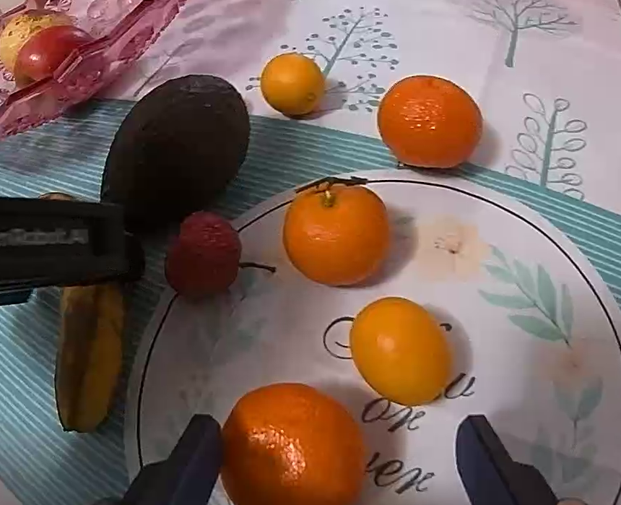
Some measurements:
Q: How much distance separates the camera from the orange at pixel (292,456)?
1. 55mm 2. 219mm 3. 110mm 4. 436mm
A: 3
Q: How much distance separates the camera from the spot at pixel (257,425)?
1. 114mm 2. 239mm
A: 1
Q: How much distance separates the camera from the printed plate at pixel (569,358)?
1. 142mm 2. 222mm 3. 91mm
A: 1
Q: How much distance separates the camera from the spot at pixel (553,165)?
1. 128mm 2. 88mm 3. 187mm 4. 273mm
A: 3
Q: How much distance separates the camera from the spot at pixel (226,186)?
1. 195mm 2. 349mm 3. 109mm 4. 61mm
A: 1
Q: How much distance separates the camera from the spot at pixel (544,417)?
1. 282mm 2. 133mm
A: 2
